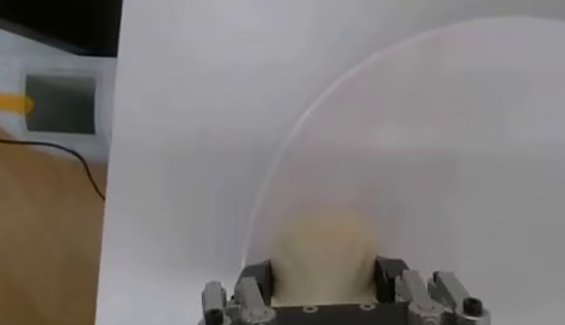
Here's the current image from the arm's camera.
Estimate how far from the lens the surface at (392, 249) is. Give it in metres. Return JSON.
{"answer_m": 0.245}

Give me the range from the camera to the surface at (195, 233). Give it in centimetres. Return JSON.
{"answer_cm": 26.9}

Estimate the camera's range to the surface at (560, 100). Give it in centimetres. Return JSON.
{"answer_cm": 23.4}

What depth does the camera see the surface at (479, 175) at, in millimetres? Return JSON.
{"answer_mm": 242}

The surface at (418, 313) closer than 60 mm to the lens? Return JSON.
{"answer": false}

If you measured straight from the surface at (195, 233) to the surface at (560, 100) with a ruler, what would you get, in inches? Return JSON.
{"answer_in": 9.8}

